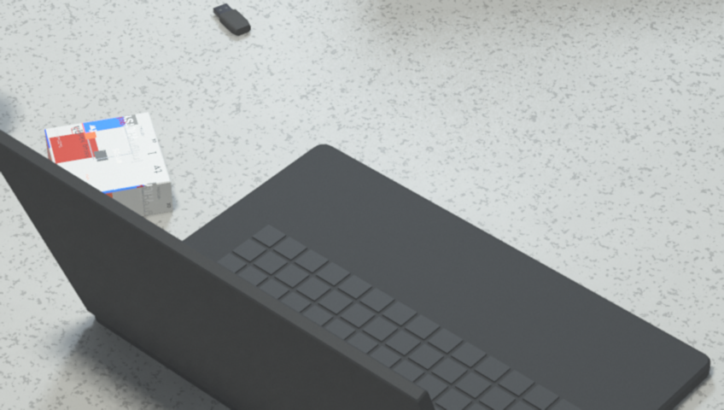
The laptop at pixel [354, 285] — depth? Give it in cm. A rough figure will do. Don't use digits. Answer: One hundred forty-six centimetres.
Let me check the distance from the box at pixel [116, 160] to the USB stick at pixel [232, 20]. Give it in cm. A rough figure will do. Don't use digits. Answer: Twenty centimetres.
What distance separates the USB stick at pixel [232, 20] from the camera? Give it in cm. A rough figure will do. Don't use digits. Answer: One hundred sixty-nine centimetres.
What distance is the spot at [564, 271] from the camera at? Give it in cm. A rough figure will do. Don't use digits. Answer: One hundred forty-nine centimetres.
